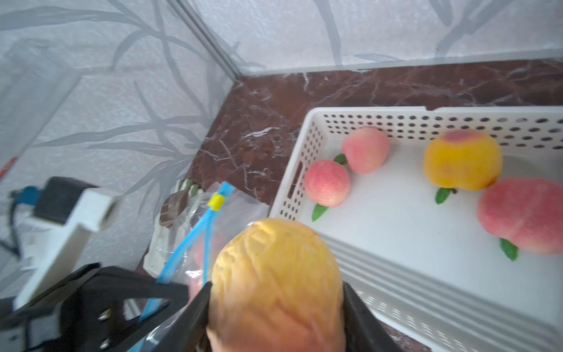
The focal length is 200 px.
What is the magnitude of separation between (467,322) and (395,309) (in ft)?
0.24

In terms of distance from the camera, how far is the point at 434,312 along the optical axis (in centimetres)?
25.0

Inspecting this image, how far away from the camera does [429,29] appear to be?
0.36 metres

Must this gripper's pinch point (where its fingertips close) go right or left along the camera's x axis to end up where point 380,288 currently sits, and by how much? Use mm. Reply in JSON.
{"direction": "right", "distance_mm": 152}

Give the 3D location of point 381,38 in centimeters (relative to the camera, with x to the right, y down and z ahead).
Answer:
(22.0, -26.9, 40.8)

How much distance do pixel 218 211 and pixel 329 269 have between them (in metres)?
0.12

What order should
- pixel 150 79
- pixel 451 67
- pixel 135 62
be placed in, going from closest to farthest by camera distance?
pixel 451 67, pixel 135 62, pixel 150 79

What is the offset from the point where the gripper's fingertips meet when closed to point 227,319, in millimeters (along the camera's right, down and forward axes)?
(-17, -5, -27)

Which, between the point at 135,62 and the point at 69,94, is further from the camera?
the point at 135,62

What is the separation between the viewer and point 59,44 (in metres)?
0.42

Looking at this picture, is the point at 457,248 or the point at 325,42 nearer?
the point at 457,248

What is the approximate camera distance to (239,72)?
2.332 feet

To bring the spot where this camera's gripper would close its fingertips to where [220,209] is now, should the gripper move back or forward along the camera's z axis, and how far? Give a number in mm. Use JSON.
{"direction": "forward", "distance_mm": 81}

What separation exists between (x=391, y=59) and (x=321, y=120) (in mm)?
226

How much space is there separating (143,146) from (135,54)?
0.734 ft

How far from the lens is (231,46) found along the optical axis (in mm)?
624

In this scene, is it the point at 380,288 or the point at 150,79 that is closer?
the point at 380,288

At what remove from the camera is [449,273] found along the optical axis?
0.838 ft

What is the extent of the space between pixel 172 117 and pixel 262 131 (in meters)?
0.30

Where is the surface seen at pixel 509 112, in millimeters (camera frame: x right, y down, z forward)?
(266, -69, 224)

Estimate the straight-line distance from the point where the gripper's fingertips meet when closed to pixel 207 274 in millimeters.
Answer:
118

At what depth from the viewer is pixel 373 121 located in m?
0.32

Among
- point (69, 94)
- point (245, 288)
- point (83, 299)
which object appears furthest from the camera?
point (69, 94)

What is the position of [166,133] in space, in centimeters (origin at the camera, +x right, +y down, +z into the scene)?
(-33.8, -12.6, 61.4)

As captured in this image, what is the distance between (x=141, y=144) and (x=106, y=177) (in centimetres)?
12.0

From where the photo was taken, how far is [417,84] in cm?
36.9

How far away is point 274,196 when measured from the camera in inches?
17.16
